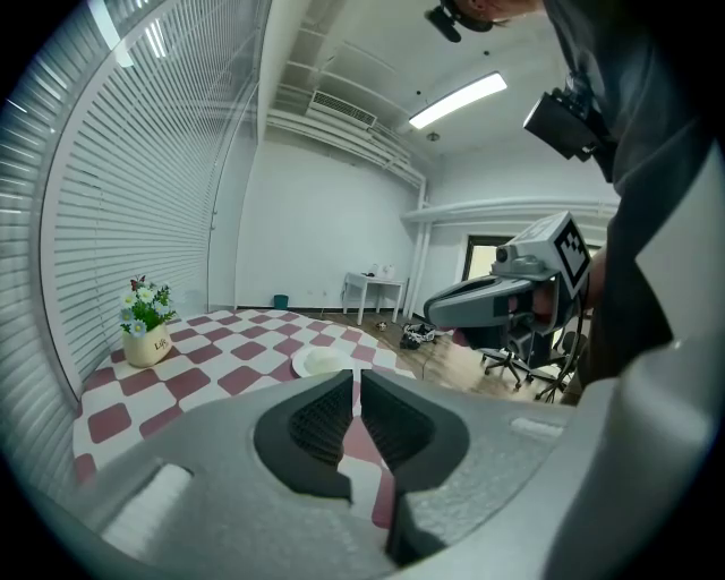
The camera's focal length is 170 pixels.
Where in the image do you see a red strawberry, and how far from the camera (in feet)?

Not in frame

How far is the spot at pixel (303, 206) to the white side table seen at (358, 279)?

4.6 feet

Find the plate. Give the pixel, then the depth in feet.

(324, 363), 1.4 feet

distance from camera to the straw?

Not found

